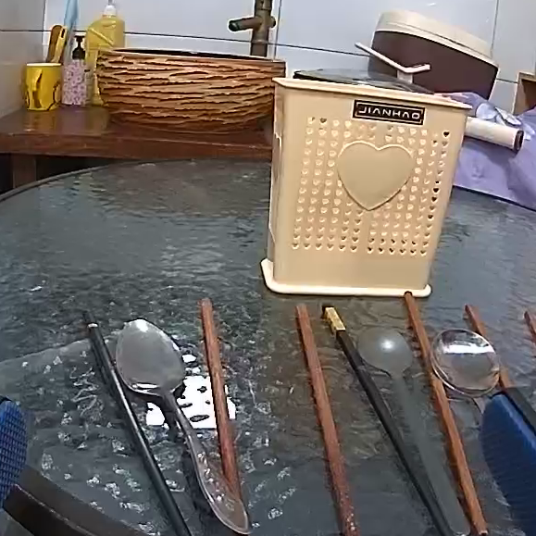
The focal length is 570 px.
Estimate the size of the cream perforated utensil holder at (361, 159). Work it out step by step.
Actual size ≈ 13.7 cm
Edges: (271, 184), (449, 197)
Size in pixels = √((449 − 271)² + (197 − 184)²) = 178 px
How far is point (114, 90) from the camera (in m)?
1.023
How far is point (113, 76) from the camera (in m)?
1.009
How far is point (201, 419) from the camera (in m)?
0.280
